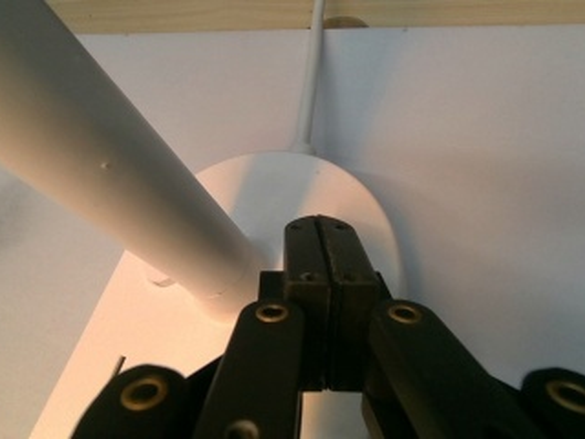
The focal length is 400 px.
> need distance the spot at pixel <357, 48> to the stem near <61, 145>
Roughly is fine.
About 173 millimeters.
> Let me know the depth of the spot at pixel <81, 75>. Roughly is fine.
About 56 millimeters.
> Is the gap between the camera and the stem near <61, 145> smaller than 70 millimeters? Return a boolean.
True
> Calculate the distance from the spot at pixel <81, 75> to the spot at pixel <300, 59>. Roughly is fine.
About 168 millimeters.
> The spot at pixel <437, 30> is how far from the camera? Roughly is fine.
About 187 millimeters.
